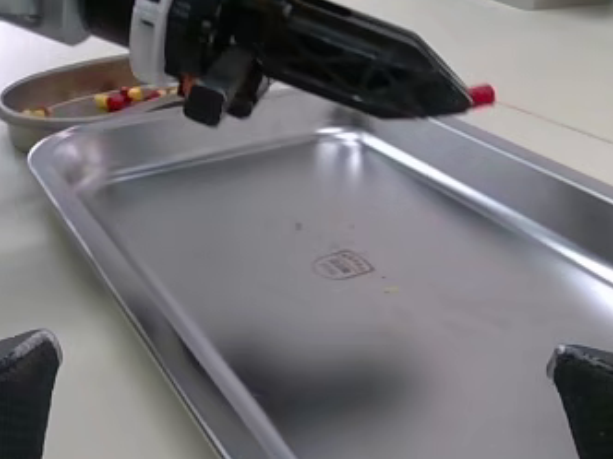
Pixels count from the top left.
Pixel (178, 200) has a depth from the camera of 36.2 cm.
The distance from the camera to pixel (220, 445) is 18.0 cm.
Pixel (178, 200) and pixel (220, 445) sit about 20.0 cm from each other.
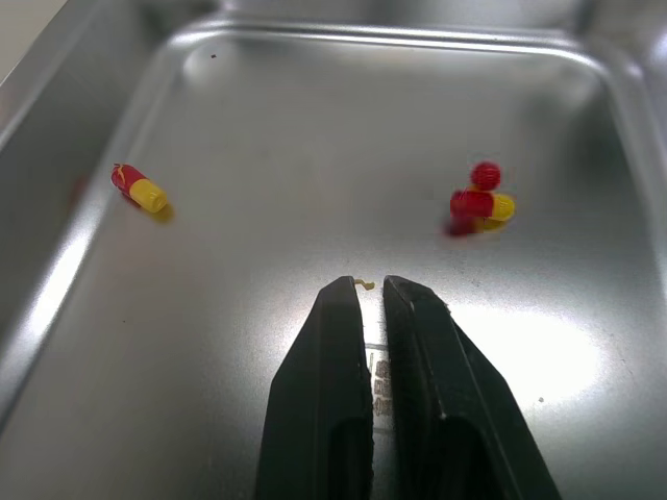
Pixel (24, 84) has a depth from the camera of 11.2 cm.
The distance from the camera to pixel (63, 358) is 9.6 cm.
Pixel (227, 452) and pixel (266, 31) sit about 14.5 cm from each other.
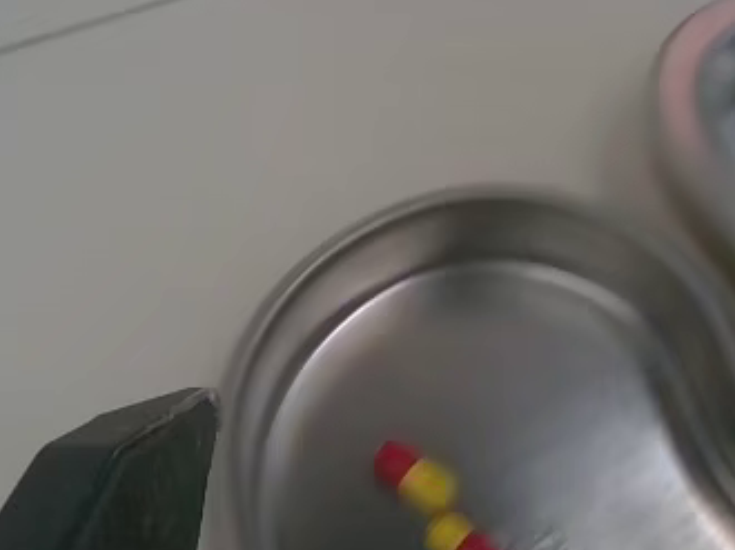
Pixel (177, 415) has a depth from the camera of 9.0 cm.
The distance from the camera to pixel (94, 486) is 7.0 cm.
Pixel (286, 464) and pixel (94, 486) sit about 12.2 cm from each other.
